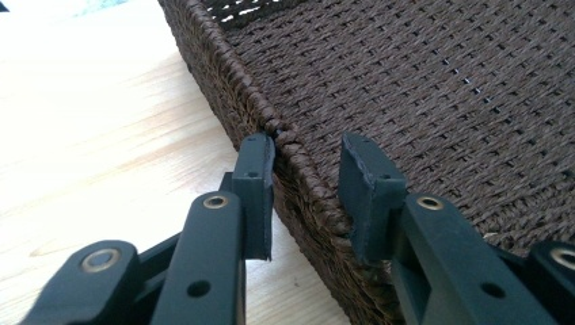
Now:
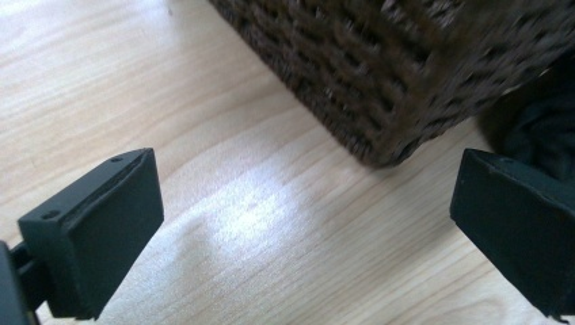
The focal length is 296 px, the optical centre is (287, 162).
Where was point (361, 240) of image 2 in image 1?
out of view
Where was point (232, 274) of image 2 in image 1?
out of view
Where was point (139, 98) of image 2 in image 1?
out of view
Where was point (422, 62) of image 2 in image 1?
on the gripper
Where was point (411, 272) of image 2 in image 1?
out of view
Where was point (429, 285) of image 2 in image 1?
out of view
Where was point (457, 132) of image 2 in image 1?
out of view
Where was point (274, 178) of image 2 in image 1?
out of view
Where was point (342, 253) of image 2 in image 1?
out of view
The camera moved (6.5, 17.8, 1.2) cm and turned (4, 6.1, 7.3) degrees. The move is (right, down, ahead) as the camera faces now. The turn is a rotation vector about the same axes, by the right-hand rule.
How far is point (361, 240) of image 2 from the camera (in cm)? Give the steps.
Match in image 1: out of view, so can't triangulate
Estimated depth ≈ 11.9 cm
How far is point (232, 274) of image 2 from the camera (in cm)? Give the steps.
Match in image 1: out of view, so can't triangulate
Estimated depth ≈ 11.2 cm
